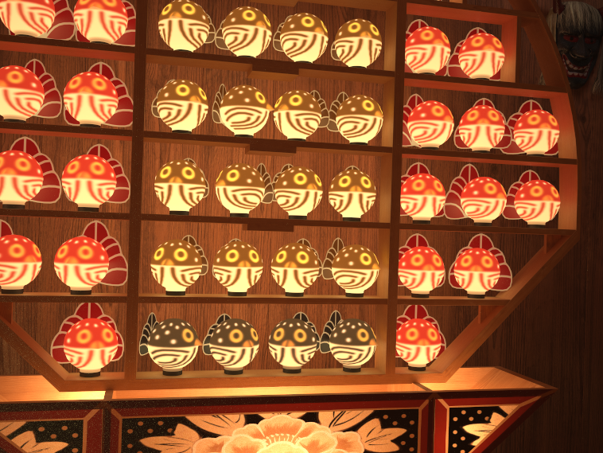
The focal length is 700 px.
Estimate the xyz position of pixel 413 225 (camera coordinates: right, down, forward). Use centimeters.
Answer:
(33, 0, 205)

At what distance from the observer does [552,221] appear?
2849mm

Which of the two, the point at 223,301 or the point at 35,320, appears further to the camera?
the point at 35,320

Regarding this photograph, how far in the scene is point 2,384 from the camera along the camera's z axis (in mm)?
1999

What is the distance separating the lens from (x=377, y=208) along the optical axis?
2.68m

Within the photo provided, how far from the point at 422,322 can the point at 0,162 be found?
4.07 ft

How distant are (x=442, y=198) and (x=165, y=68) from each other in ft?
3.64

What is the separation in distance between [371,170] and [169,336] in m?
1.12

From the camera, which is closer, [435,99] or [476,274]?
[476,274]

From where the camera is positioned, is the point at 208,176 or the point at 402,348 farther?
the point at 208,176

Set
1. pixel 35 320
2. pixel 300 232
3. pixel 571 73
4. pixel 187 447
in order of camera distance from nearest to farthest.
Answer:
pixel 187 447 < pixel 35 320 < pixel 300 232 < pixel 571 73

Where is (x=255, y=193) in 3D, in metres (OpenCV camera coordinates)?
(-0.13, -0.09, 1.95)

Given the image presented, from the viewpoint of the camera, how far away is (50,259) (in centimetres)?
243

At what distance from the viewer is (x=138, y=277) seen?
188 cm

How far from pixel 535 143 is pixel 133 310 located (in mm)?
1291

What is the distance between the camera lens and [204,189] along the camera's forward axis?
76.9 inches

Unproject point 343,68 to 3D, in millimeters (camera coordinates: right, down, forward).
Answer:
(119, -449, 2008)

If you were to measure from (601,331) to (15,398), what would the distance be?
2.24 m

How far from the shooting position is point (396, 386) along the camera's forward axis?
217 cm

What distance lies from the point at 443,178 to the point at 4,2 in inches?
64.9

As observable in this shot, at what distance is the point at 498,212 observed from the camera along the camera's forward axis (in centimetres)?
212

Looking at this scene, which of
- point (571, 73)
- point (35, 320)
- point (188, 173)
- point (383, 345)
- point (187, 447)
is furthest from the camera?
point (571, 73)

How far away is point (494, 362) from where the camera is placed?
2789 mm
